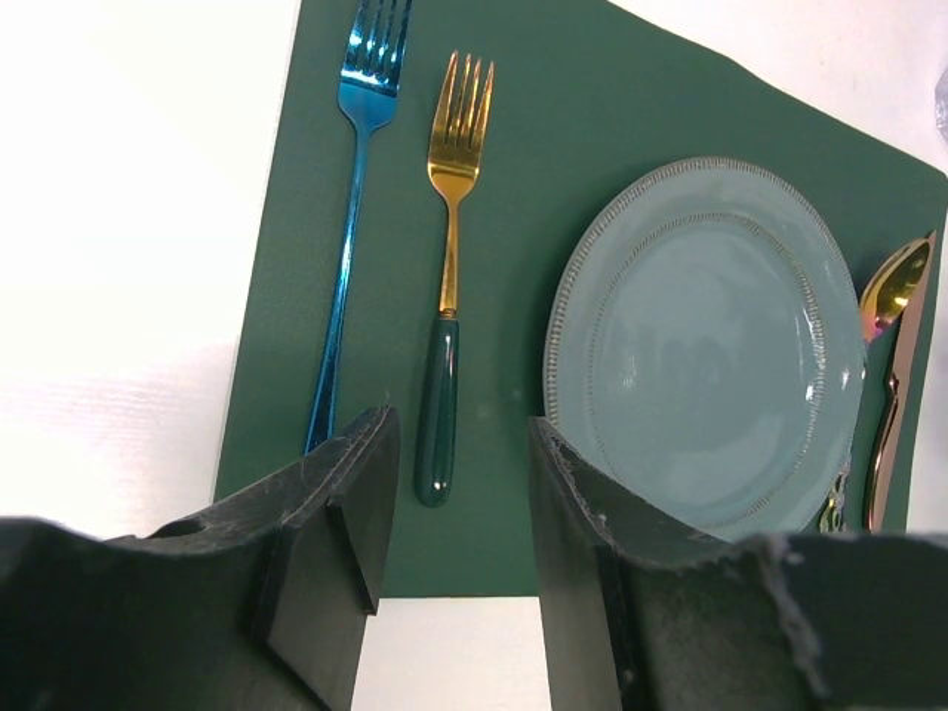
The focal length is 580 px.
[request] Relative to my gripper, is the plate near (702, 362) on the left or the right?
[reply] right
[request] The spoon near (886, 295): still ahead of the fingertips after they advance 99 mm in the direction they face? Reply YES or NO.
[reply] YES
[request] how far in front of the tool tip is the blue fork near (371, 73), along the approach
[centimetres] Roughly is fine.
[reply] ~16 cm
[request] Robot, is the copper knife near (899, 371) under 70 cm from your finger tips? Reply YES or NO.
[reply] YES
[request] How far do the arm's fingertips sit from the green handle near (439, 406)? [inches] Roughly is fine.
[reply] ~4 in
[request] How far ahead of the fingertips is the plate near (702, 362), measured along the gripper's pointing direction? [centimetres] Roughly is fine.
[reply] ~12 cm
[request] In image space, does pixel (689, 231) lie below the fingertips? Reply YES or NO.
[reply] NO
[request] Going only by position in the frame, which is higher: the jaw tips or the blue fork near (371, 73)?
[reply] the blue fork near (371, 73)
